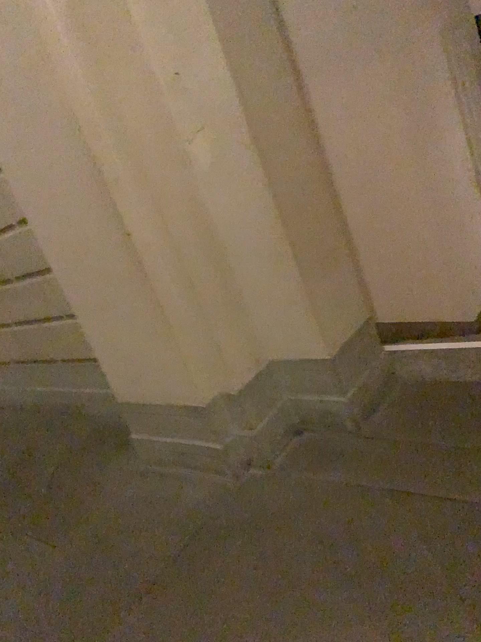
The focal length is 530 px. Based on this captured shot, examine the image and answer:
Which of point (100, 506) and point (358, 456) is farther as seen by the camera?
point (100, 506)

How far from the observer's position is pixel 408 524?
1560 millimetres

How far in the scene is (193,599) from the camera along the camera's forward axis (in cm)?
160

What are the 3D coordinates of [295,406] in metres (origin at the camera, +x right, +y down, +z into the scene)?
(0.23, 0.38, 2.17)

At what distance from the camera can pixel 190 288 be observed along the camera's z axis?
75.8 inches

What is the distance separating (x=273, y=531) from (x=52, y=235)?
1.38 m

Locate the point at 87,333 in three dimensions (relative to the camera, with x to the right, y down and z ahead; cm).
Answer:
(-66, 8, 231)

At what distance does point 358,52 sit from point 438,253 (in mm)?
1468

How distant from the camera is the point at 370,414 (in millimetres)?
2143

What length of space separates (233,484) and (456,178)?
326 cm

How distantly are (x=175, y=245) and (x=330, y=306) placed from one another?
63cm

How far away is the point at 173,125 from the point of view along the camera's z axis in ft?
6.17

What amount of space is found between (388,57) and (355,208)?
3.91 feet

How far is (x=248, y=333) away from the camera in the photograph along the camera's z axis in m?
2.12

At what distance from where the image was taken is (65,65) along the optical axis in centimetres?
166

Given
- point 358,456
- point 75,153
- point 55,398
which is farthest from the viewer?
point 55,398

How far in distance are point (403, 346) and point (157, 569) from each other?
1.47 metres

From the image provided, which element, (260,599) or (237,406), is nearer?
(260,599)

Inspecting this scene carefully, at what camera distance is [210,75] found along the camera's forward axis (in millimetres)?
1737

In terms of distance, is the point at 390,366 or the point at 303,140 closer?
the point at 303,140

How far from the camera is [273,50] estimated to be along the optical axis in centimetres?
189

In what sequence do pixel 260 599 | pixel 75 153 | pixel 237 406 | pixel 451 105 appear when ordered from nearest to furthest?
pixel 260 599 → pixel 75 153 → pixel 237 406 → pixel 451 105

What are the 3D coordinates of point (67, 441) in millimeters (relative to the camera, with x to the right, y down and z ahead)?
(-989, 733, 3066)
